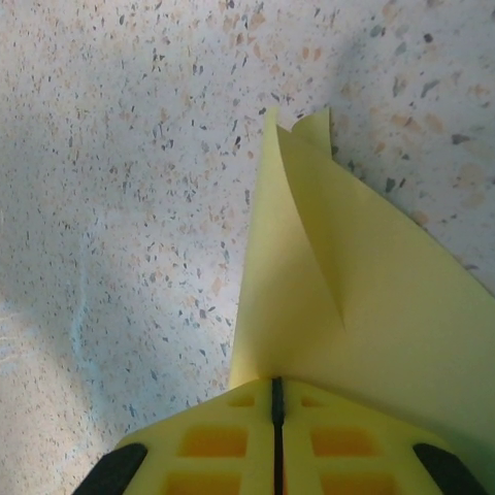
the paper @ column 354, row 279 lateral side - right
